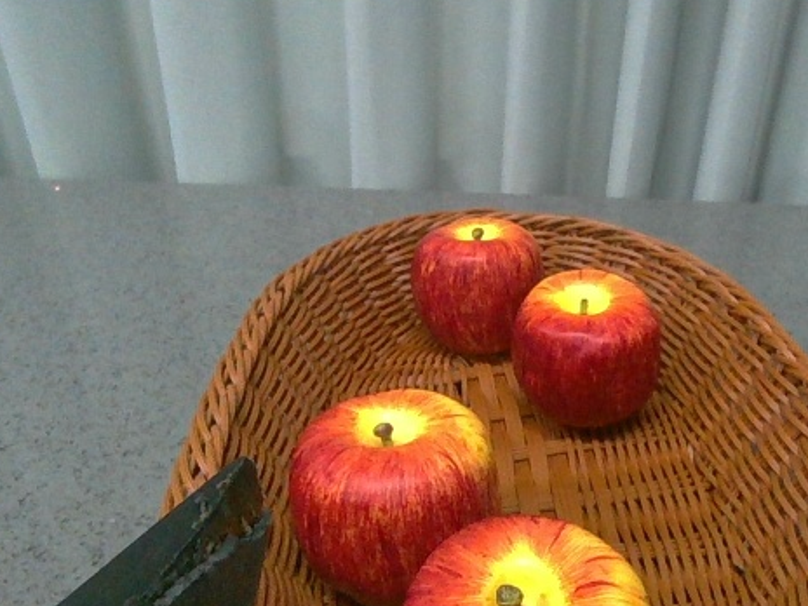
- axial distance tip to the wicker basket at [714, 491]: 14 cm.
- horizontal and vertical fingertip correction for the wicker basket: 9 cm to the right and 14 cm down.
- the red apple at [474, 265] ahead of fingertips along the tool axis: 23 cm.
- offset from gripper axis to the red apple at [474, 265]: 1 cm to the left and 8 cm down.
